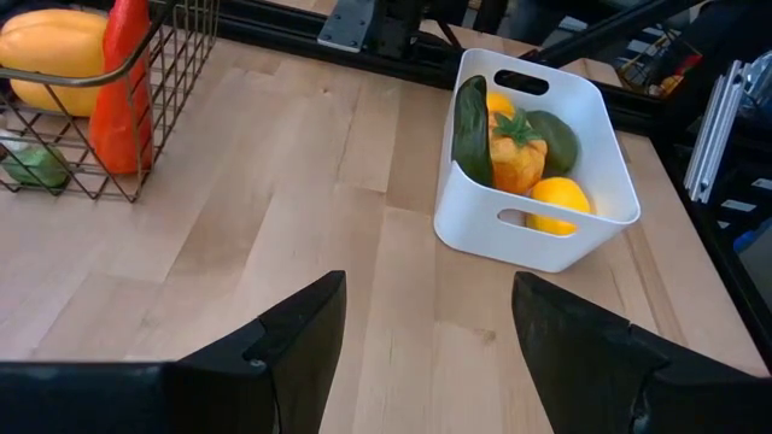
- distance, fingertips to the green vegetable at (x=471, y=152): 8.1in
